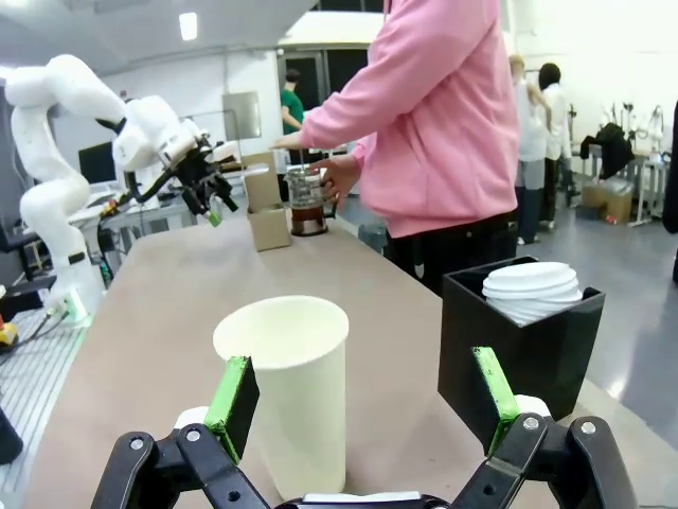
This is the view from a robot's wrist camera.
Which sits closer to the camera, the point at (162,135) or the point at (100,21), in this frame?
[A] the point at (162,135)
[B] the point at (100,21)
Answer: A
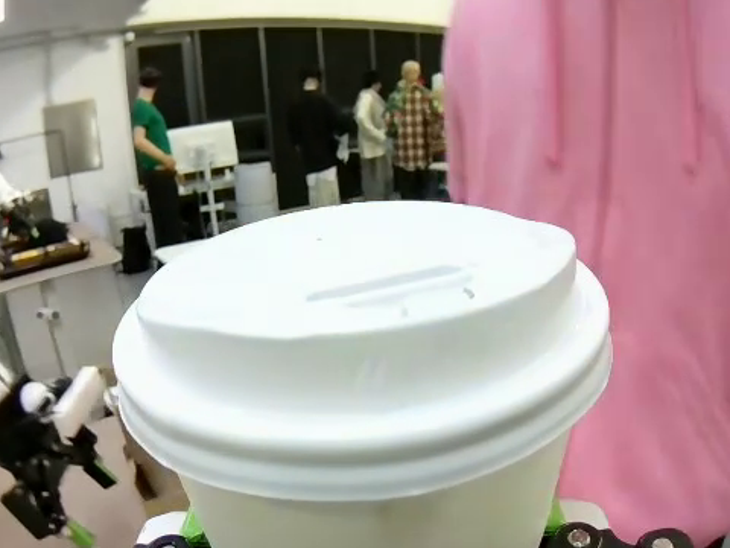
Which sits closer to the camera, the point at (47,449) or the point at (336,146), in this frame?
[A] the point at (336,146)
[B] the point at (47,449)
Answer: B
